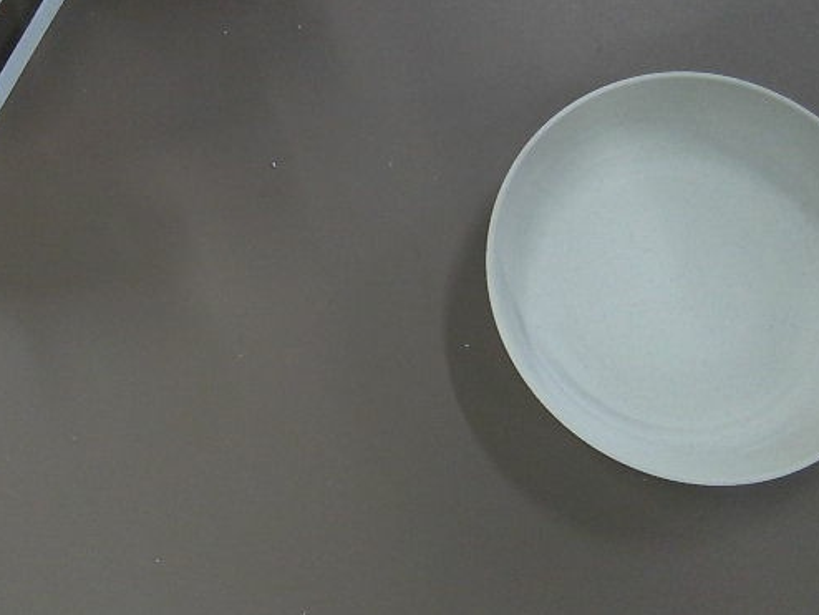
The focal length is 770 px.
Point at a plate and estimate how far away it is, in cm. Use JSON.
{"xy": [657, 242], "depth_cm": 39.0}
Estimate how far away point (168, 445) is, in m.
0.375
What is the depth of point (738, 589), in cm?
36.4
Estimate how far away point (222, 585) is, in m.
0.365
